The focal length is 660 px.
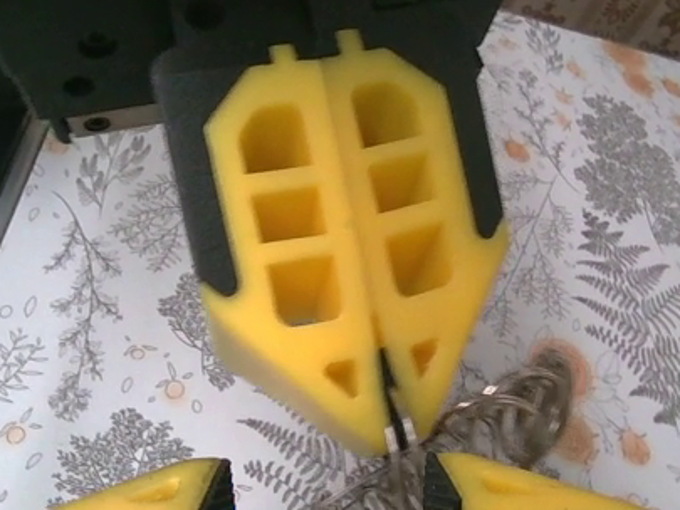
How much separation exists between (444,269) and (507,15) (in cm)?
55.0

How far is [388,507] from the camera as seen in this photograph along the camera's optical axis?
317 millimetres

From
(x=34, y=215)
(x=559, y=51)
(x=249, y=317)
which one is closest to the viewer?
(x=249, y=317)

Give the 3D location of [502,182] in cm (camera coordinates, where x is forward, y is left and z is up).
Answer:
(46.8, -11.5, 5.2)

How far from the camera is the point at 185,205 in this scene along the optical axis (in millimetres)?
98

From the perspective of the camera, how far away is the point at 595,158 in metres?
0.513

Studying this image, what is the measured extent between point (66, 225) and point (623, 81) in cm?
48.7

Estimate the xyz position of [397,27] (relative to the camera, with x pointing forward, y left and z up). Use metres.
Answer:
(0.106, -0.009, 0.037)

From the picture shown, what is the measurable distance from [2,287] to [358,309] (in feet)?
0.915

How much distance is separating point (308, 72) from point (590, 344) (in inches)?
14.00

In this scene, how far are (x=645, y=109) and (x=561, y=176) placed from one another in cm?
14.7

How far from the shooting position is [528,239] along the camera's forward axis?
1.457 feet

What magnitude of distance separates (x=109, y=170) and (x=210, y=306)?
1.011ft

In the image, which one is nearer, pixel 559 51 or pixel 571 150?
pixel 571 150

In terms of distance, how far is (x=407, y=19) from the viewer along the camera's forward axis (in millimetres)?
107

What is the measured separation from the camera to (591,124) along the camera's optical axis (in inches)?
21.11

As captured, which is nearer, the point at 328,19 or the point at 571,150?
the point at 328,19

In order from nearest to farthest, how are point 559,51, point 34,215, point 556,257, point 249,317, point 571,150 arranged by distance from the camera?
point 249,317
point 34,215
point 556,257
point 571,150
point 559,51

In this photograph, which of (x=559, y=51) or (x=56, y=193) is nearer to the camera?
(x=56, y=193)

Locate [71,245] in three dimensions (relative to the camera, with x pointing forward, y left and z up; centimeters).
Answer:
(34.4, 14.3, 0.5)

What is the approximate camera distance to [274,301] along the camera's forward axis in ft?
0.330

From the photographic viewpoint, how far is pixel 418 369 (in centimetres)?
10.5

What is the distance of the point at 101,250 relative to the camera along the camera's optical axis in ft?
1.143
